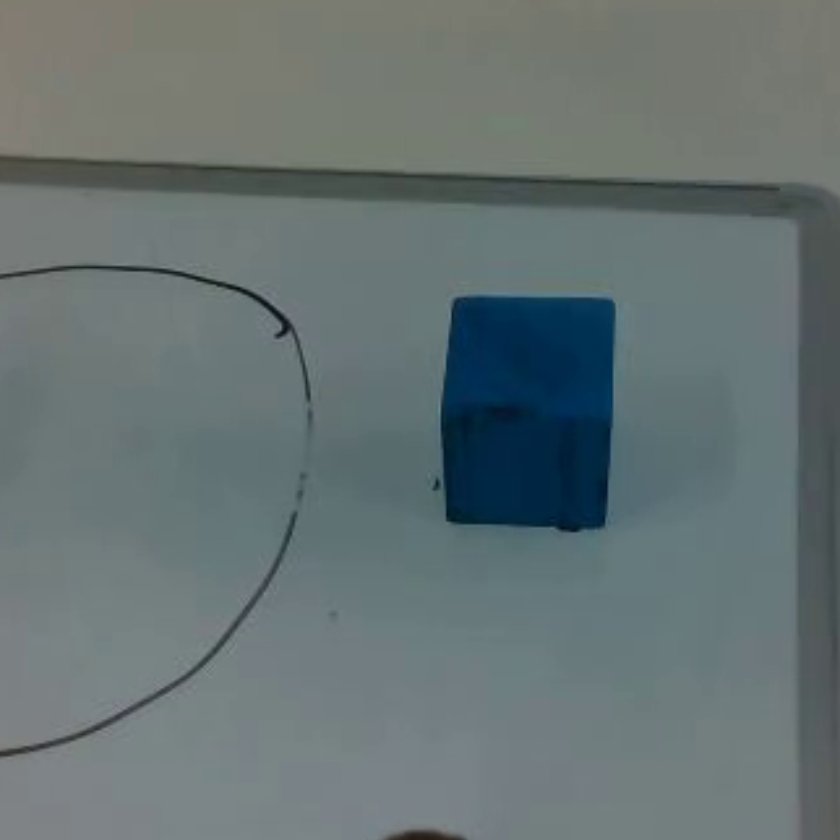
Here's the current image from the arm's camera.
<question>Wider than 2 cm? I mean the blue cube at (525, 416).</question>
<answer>yes</answer>
